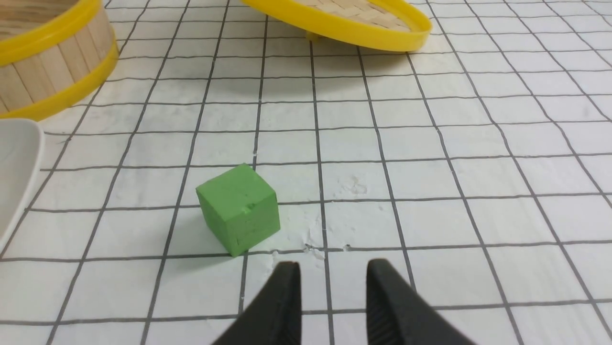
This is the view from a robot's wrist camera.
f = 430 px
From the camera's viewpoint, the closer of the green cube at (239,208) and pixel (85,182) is the green cube at (239,208).
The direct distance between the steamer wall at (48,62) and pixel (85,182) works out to 10.2 centimetres.
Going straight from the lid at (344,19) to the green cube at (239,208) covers 16.6 centimetres.
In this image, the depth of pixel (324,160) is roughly 29.8 centimetres.
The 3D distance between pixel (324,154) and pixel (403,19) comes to 20.2 centimetres.
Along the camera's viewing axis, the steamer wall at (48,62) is 31.7 centimetres out.
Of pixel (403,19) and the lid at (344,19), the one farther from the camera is pixel (403,19).
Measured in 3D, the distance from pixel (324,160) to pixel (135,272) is 13.8 centimetres.
